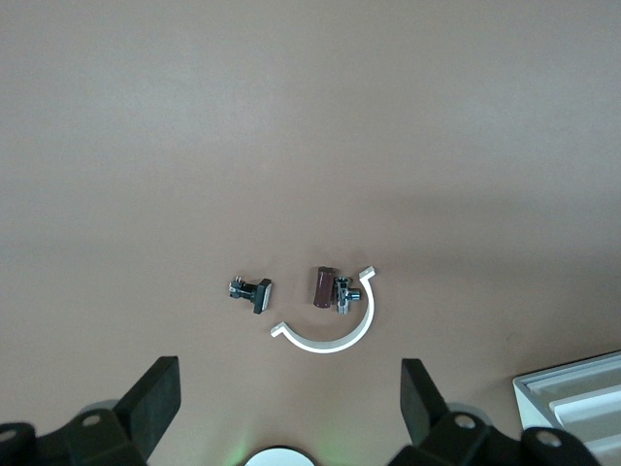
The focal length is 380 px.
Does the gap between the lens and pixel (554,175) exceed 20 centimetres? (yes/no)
Yes
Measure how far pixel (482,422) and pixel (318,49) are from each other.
53.9 centimetres
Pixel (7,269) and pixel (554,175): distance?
89.3 centimetres
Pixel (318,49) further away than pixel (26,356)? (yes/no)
No
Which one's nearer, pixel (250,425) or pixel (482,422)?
Pixel (482,422)
